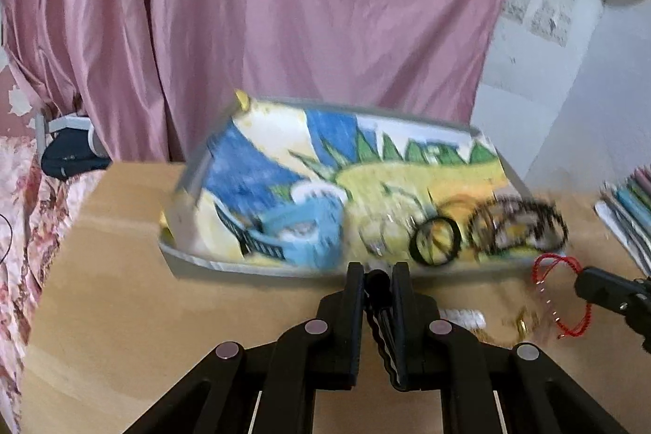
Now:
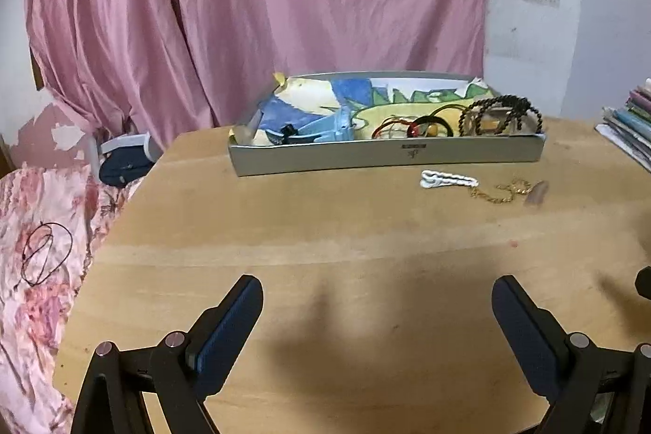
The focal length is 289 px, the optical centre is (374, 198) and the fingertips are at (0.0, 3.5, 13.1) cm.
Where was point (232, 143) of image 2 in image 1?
[164, 241]
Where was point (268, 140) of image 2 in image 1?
[217, 222]
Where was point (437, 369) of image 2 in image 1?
out of view
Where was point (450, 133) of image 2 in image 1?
[458, 236]
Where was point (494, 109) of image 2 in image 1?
[518, 217]
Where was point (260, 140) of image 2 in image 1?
[206, 215]
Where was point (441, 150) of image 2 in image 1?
[452, 280]
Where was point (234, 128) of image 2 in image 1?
[172, 199]
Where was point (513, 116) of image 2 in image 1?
[536, 226]
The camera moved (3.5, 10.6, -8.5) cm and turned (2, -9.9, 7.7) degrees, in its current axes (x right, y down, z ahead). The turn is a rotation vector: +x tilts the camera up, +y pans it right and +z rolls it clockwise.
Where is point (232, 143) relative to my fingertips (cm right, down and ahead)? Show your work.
Match in image 1: (164, 241)
Lens distortion: too large to triangulate
Depth by eye: about 26.0 cm
Right of the camera: about -14.2 cm
Down from the camera: about -5.5 cm
From the fingertips = (right, down, depth) - fingertips = (-14.2, -5.5, 26.0) - (0.0, 3.5, 13.1) = (-14.2, -9.0, 12.9) cm
Is that point where the fingertips would close? no
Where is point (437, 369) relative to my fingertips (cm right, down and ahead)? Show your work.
Match in image 1: out of view, so can't triangulate
Depth by eye: about 13.6 cm
Right of the camera: about 3.5 cm
Down from the camera: about 9.4 cm
From the fingertips = (right, down, depth) - fingertips = (3.5, 9.4, 13.6) - (0.0, 3.5, 13.1) = (3.5, 5.9, 0.5) cm
Is that point where the fingertips would close? no
